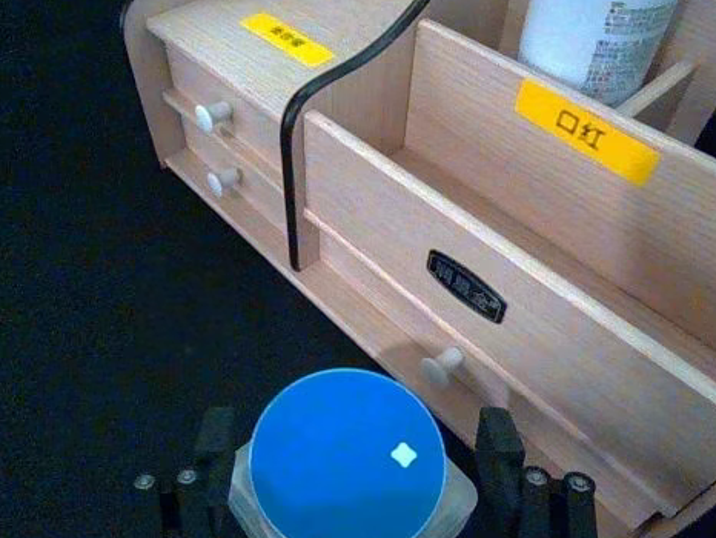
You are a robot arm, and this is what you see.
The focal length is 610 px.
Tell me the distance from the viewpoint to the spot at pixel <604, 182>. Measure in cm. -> 20.0 cm
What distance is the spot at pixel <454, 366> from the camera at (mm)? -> 223 mm
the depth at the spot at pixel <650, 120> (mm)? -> 213 mm
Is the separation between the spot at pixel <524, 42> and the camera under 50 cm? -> yes
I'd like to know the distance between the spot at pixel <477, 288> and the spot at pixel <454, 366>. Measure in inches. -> 1.9 in
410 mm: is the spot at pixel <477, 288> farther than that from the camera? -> no
